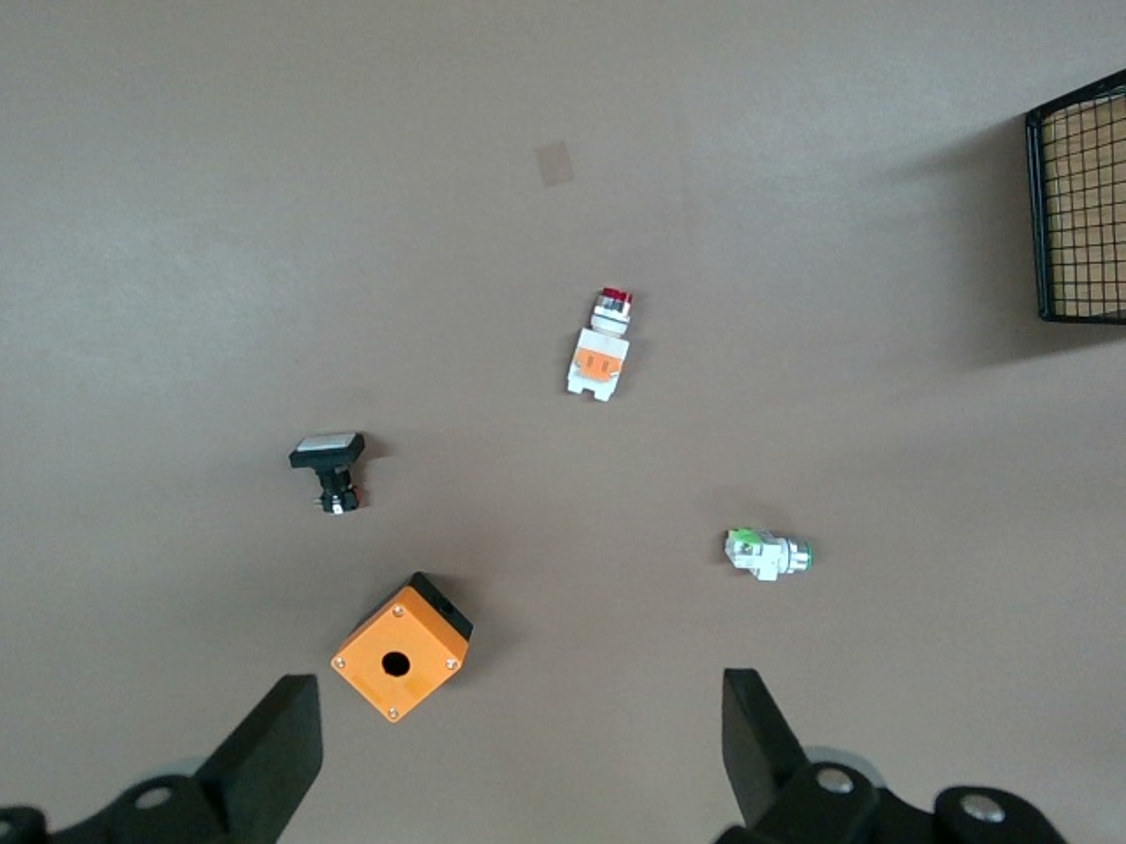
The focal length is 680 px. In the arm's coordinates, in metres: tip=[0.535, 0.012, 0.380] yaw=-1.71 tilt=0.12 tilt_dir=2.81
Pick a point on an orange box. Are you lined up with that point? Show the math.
Orange box: pixel (409, 646)
Going straight down, the gripper lands at: (566, 410)
Gap right in the image ≈ -0.121 m
Gap up in the image ≈ -0.168 m
Image right, in the arm's axes = (cos(yaw), sin(yaw)) = (cos(-1.71), sin(-1.71)) = (-0.139, -0.990)
Image up, in the arm's axes = (-sin(yaw), cos(yaw)) = (0.990, -0.139)
Move = gap right * image right + gap up * image up = -0.121 * (-0.139, -0.990) + (-0.168) * (0.990, -0.139) = (-0.150, 0.143) m
Goal = tip + move = (0.535, 0.012) + (-0.150, 0.143) = (0.385, 0.155) m
Length of the move = sqrt((-0.150)^2 + 0.143^2) = 0.207 m
Lined up (within 0.02 m)? 0.207 >= 0.02, so no
